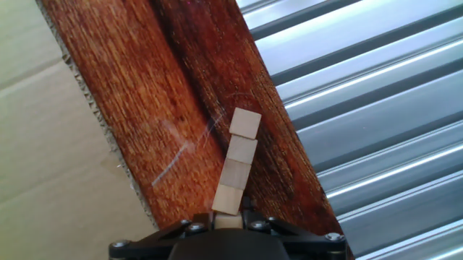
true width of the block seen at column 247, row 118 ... 2.0 centimeters
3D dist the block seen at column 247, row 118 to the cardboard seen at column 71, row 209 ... 15.4 centimeters
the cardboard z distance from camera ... 25.5 centimeters
